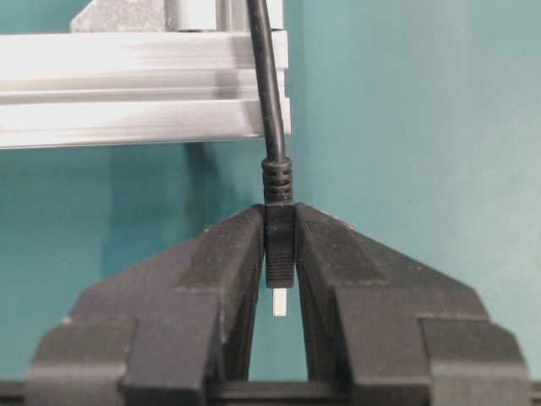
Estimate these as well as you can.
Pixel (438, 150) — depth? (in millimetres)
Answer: ~186mm
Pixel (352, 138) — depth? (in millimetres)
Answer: ~182mm
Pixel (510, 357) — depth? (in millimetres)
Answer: ~66mm
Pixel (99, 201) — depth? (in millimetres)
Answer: ~174mm
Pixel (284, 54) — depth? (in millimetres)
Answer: ~148mm
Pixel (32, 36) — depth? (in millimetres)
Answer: ~140mm
